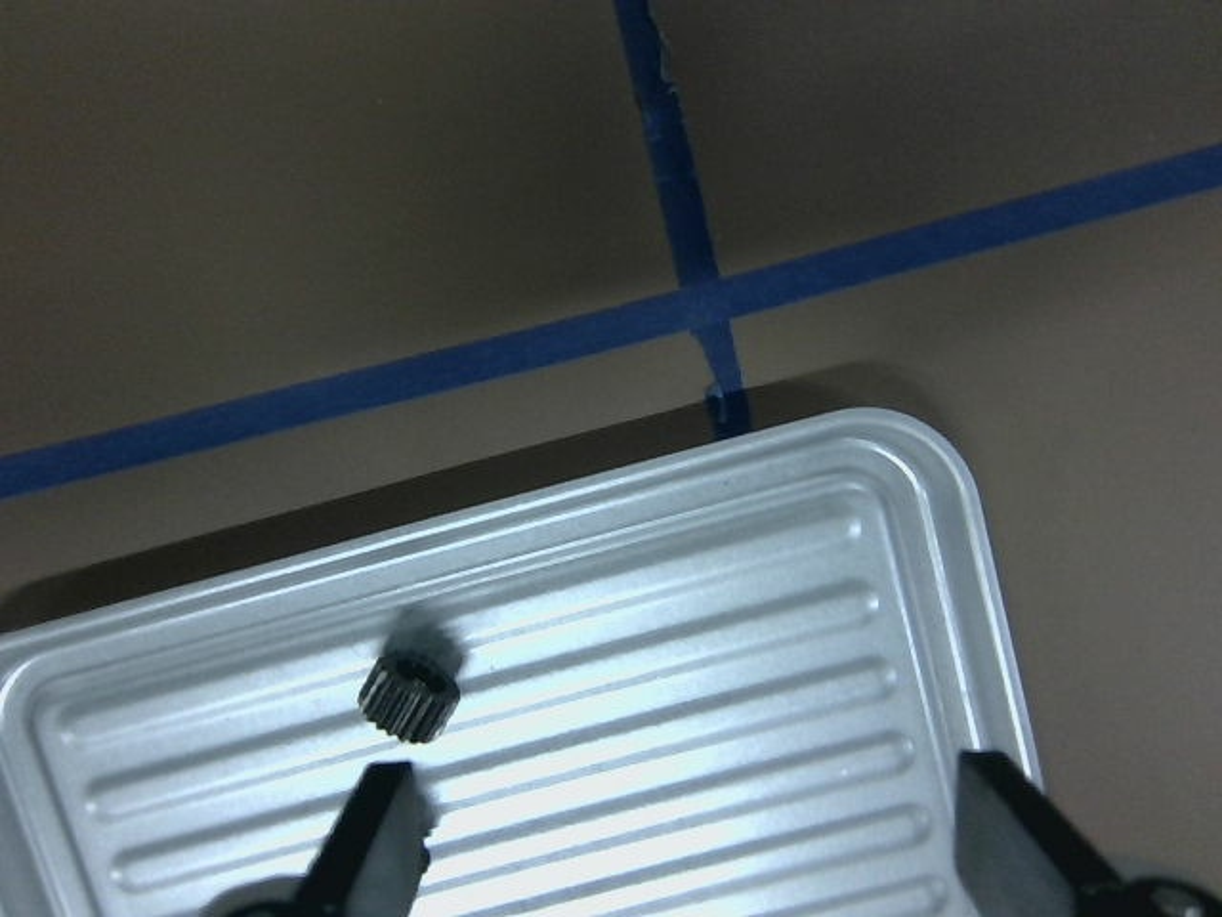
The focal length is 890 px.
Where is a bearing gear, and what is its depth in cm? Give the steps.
Pixel: (411, 696)
Opposite edges: (369, 672), (449, 718)
Span in pixels = sqrt((449 - 369)**2 + (718 - 672)**2) = 92 px
True span ~ 2.2 cm
Depth = focal length * true span / span in pixels = 890 * 2.2 / 92 = 21.3 cm
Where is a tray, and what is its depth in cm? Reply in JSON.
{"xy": [936, 499], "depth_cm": 21.3}
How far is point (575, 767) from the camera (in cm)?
22.6
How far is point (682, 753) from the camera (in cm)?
22.6
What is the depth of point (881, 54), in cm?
21.1
